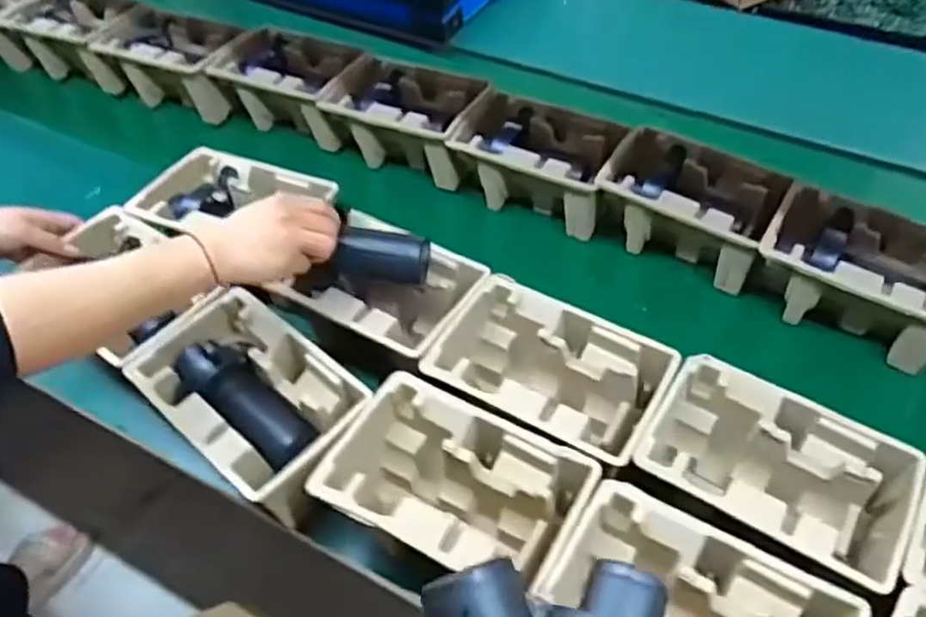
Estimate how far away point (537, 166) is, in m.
0.897
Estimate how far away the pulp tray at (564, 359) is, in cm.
70.7
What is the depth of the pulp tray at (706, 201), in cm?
88.3
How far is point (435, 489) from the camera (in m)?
0.587
